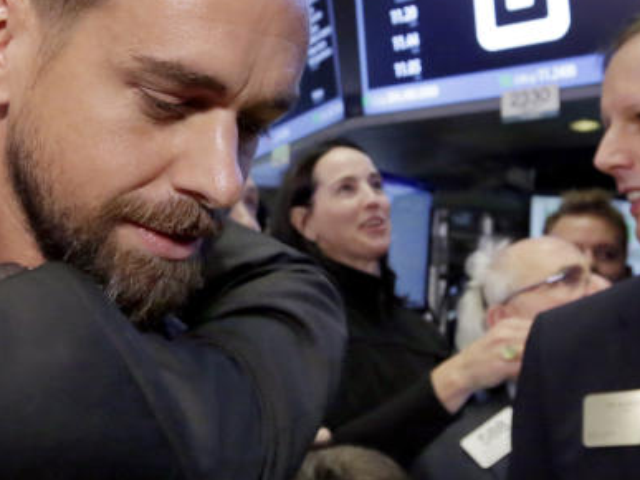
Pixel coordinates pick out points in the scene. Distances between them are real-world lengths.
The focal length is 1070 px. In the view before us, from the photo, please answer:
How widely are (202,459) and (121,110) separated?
0.49 metres

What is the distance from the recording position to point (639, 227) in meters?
2.06

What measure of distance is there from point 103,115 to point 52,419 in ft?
1.70

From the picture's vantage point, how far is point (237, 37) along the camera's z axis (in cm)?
116

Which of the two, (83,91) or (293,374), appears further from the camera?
(83,91)

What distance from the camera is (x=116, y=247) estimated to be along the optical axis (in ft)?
3.59

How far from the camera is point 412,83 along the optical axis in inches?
155

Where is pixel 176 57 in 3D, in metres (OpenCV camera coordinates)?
(-0.15, -0.19, 1.13)

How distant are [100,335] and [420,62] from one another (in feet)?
10.8

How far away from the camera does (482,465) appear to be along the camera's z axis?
246cm

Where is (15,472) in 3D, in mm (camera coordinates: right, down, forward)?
(-196, 150, 668)

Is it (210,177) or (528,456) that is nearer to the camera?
(210,177)

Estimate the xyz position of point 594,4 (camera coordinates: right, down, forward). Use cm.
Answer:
(84, -72, 341)

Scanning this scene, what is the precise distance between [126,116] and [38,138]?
10 cm

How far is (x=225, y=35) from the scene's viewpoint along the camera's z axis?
3.76 feet

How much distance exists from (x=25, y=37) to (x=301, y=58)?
12.4 inches

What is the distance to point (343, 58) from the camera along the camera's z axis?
4243 millimetres

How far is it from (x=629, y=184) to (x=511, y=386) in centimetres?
76

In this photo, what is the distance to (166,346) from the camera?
814 millimetres

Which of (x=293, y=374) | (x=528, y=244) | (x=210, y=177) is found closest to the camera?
(x=293, y=374)

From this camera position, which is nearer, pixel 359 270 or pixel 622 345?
pixel 622 345

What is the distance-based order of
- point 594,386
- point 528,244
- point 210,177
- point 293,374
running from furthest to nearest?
point 528,244 → point 594,386 → point 210,177 → point 293,374

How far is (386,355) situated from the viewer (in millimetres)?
3068
